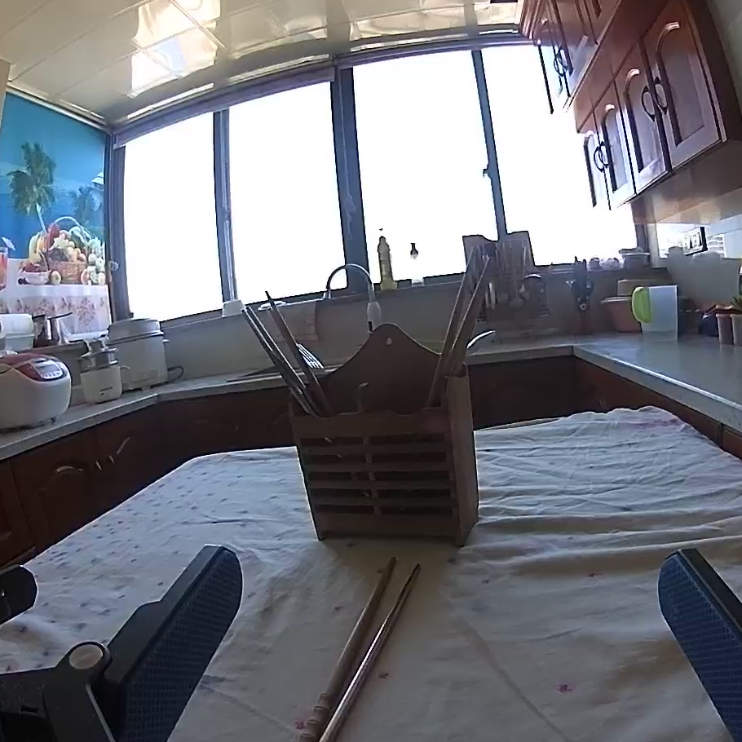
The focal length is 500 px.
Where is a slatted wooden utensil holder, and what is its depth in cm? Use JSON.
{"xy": [393, 464], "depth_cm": 41.1}
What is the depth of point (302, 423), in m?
0.43
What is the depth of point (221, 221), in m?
2.19
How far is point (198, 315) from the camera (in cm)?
222.1
